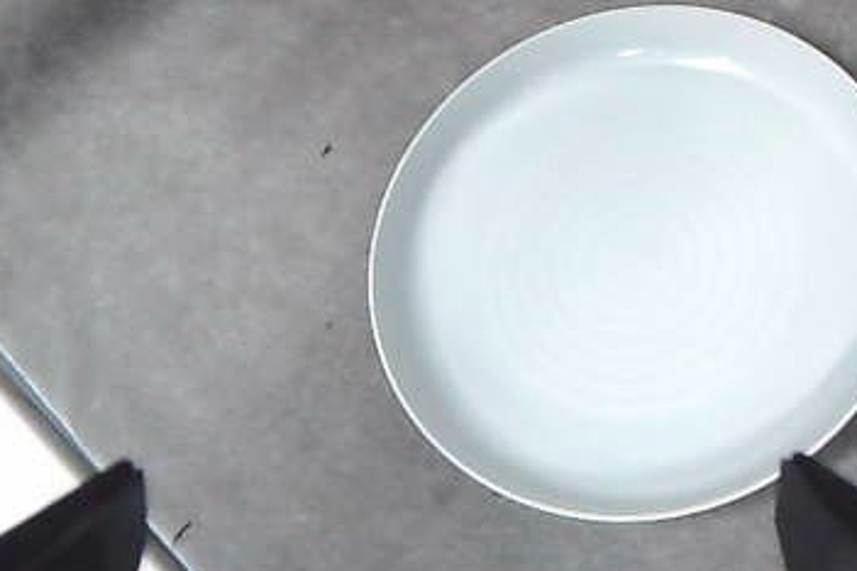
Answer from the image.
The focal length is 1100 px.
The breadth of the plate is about 18 cm.
